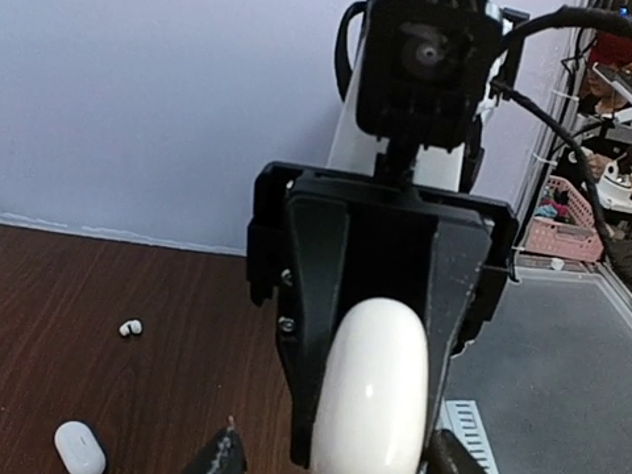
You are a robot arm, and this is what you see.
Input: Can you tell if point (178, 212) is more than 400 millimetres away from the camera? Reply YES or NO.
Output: YES.
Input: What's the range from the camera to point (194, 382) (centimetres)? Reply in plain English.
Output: Point (194, 382) has a depth from the camera of 47.1 centimetres.
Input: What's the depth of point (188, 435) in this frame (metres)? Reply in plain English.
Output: Point (188, 435) has a depth from the camera of 0.409 metres.
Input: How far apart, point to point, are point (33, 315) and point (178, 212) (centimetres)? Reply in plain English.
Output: The distance of point (33, 315) from point (178, 212) is about 30.0 centimetres.
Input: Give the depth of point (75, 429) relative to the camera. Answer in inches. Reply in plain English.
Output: From the lens, point (75, 429) is about 14.2 inches away.
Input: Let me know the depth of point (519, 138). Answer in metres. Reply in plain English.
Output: In camera coordinates, point (519, 138) has a depth of 0.661 metres.
